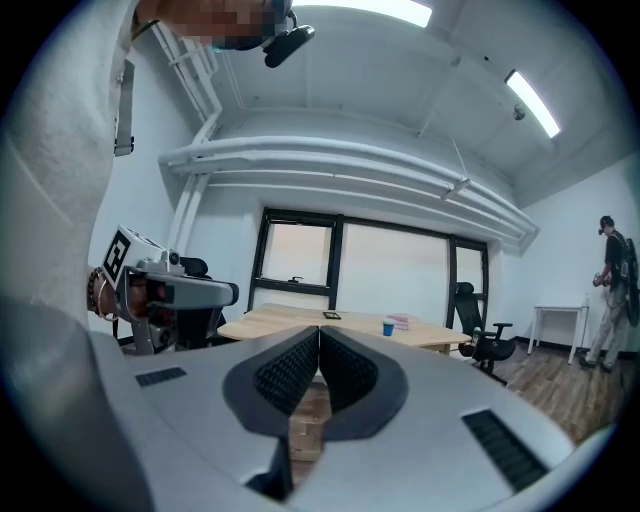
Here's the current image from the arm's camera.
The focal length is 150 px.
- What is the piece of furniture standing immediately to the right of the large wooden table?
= A black office chair.
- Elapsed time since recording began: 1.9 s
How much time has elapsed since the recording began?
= The elapsed time since the recording began is 1.9 seconds.
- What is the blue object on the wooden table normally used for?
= It is a cup, which is normally used for holding beverages.
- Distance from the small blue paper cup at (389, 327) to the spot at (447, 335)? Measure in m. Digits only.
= 0.40
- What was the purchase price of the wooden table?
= The price of the table cannot be determined from the photo.
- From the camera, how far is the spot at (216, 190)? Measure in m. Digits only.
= 1.48
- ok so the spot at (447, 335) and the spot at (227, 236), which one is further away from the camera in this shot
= spot at (227, 236)
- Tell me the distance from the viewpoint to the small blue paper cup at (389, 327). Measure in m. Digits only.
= 0.74
